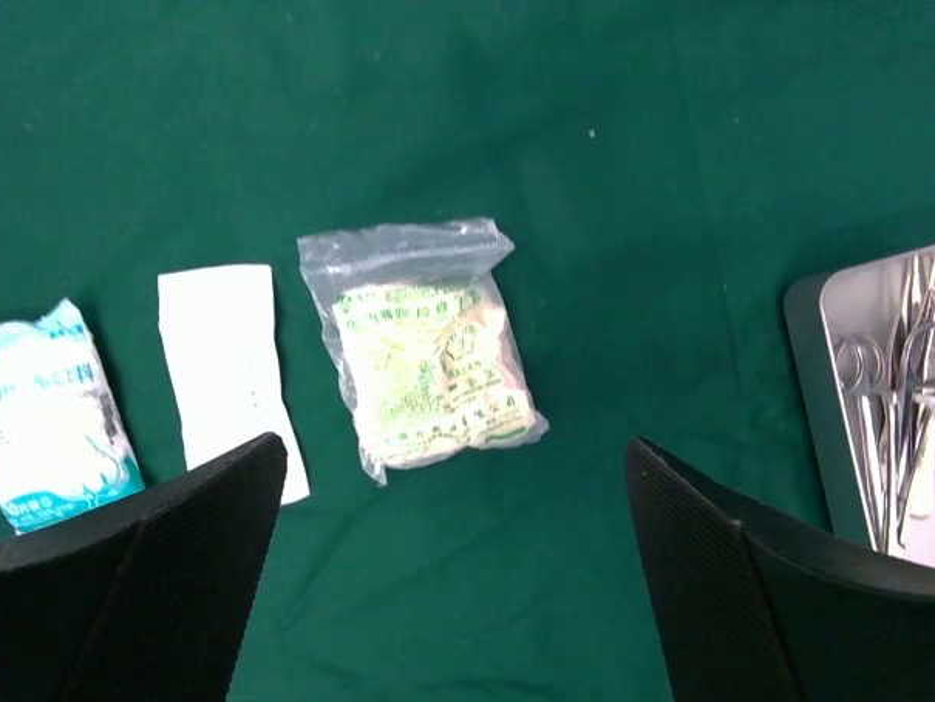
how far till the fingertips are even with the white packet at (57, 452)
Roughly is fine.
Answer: About 6 centimetres along the axis.
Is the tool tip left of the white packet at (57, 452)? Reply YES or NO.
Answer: NO
